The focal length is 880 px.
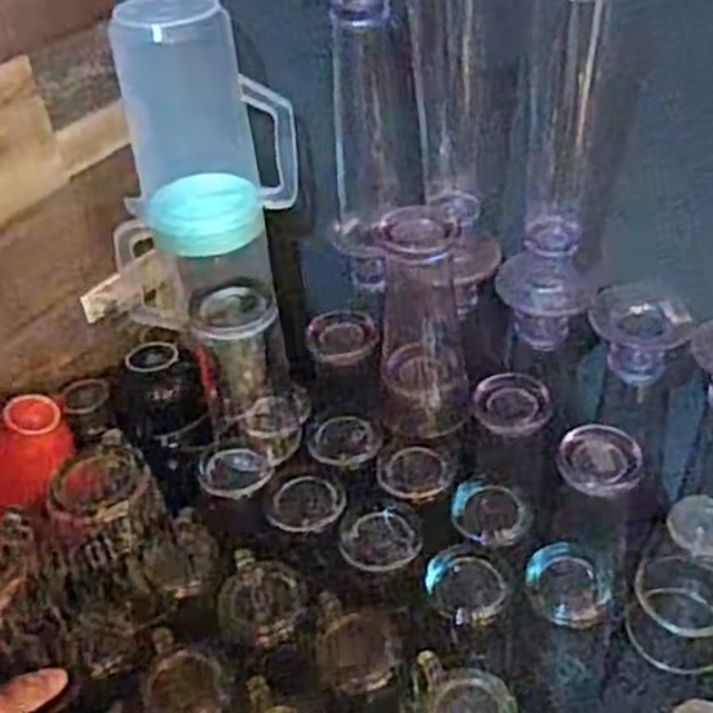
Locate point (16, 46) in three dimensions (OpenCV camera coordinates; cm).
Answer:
(-28.8, -26.4, 75.8)

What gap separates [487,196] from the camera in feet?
2.219

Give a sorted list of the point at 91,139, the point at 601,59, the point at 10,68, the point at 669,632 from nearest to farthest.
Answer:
the point at 601,59, the point at 669,632, the point at 10,68, the point at 91,139

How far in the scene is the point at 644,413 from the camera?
72.1cm

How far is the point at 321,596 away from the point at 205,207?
0.365 metres

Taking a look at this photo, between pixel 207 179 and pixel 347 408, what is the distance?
0.804 ft

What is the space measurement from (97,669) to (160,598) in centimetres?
5.9

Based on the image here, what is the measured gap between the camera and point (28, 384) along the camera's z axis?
2.946 feet

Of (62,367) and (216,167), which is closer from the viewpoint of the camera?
(216,167)

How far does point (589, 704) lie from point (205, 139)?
0.561m

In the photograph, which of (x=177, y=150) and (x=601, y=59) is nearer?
(x=601, y=59)

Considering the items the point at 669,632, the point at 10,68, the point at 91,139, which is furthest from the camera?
the point at 91,139

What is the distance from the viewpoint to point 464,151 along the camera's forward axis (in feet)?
2.137

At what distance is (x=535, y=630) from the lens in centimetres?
67.1

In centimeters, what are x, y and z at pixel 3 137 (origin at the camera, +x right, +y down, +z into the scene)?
(-30.8, -19.2, 78.6)

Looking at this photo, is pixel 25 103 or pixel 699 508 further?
pixel 25 103

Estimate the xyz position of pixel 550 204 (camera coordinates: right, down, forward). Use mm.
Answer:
(145, -114, 644)

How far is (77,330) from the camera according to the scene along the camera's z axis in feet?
3.054

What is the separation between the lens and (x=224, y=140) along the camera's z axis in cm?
77.8

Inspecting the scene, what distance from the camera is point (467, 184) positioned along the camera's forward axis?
66.8 centimetres

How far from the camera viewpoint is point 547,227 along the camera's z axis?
2.134ft

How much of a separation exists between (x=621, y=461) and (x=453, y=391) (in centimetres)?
14.5

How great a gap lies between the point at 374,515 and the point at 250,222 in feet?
1.017
